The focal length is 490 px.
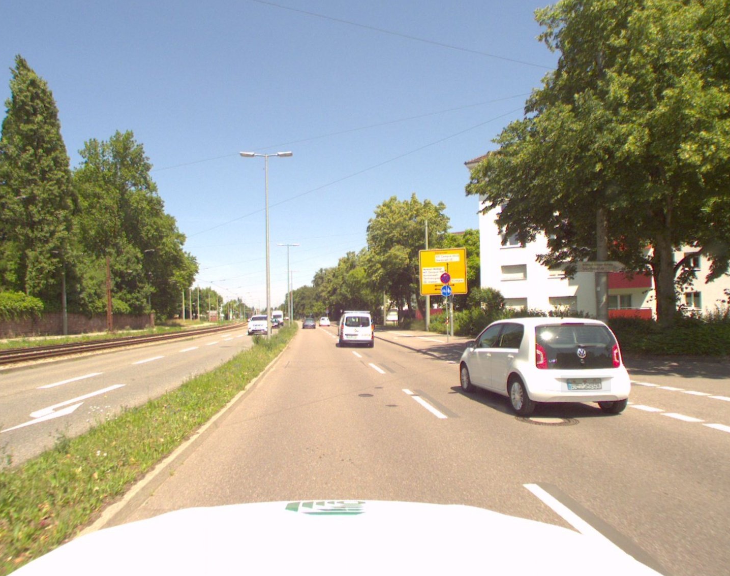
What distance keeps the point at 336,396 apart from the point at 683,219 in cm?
1620

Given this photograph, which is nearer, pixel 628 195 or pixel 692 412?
pixel 692 412

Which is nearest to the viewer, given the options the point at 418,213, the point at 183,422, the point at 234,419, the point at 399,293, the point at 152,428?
the point at 152,428

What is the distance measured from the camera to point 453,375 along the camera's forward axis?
12.5m

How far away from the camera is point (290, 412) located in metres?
7.48

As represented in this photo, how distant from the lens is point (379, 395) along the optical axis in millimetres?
9292

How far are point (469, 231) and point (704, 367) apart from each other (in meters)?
49.3

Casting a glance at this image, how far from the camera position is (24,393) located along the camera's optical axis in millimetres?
9554

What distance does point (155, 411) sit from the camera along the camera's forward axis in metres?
6.73

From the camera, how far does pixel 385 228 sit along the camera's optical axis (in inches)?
1843

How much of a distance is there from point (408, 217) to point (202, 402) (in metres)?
45.9

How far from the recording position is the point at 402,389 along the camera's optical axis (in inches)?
394

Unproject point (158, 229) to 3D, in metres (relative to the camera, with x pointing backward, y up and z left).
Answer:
(-65.35, 7.80, 28.50)

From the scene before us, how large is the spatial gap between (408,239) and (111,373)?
150ft

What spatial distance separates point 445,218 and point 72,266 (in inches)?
1380

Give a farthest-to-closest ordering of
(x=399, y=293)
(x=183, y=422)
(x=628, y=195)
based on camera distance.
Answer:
(x=399, y=293), (x=628, y=195), (x=183, y=422)

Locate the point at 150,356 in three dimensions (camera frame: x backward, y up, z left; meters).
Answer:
(-18.86, -2.72, 8.69)

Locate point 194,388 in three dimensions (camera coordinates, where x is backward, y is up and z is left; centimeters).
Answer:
(-892, -188, 325)

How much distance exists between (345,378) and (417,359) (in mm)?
6131

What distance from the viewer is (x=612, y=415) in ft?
24.4

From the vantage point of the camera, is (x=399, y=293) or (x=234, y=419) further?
(x=399, y=293)

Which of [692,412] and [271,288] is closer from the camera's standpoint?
[692,412]

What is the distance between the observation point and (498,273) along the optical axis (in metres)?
42.1
